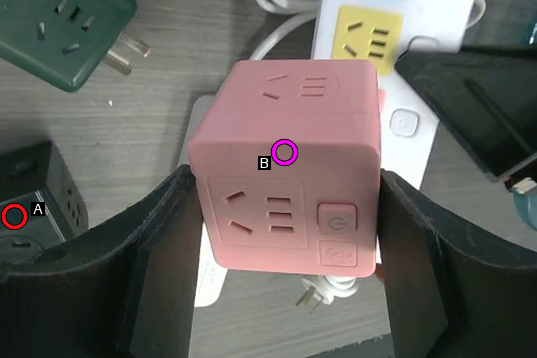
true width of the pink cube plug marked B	57 mm.
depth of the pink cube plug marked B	120 mm.
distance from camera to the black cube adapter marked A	206 mm.
